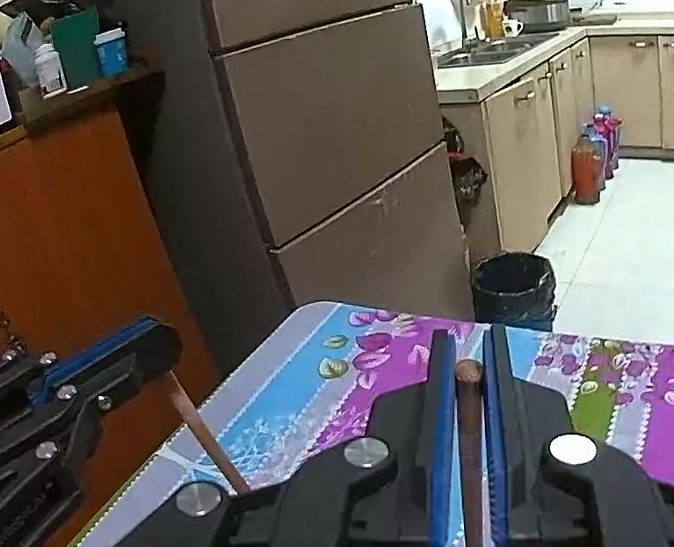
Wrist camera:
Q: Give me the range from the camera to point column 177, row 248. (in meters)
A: 1.225 m
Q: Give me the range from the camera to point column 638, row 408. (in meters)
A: 0.468 m
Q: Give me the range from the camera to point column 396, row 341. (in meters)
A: 0.681 m
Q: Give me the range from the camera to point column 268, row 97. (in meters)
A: 0.869 m
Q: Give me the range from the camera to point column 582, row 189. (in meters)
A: 2.407 m
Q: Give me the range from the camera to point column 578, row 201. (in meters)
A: 2.443 m
